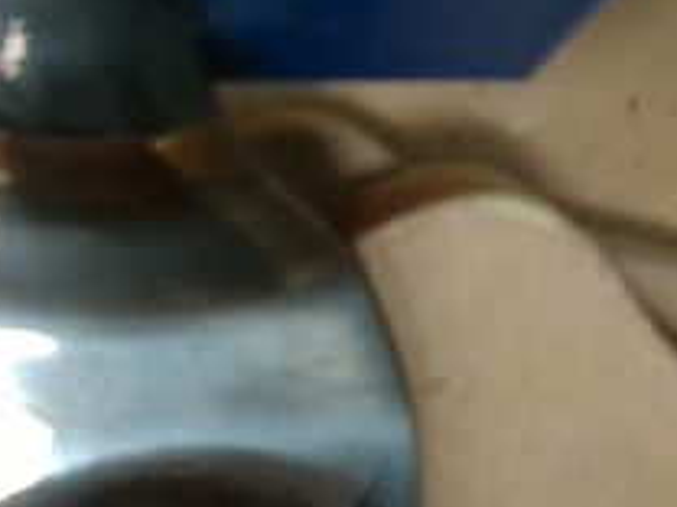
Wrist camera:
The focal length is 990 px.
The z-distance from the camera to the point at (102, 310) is 0.077 m.
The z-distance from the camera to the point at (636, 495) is 0.094 m.
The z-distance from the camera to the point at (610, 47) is 0.107 m.
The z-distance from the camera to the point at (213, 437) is 0.079 m.
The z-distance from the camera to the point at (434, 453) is 0.090 m.
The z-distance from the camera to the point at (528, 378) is 0.090 m.
